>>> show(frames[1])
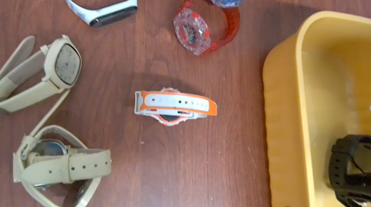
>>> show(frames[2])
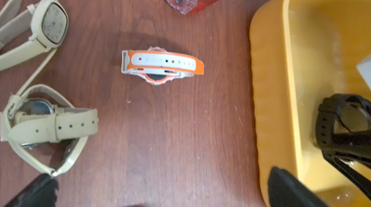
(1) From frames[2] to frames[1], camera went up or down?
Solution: Up
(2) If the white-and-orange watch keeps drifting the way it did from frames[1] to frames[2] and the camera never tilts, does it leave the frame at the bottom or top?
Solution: Top
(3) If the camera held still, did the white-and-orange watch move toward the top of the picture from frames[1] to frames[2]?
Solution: Yes
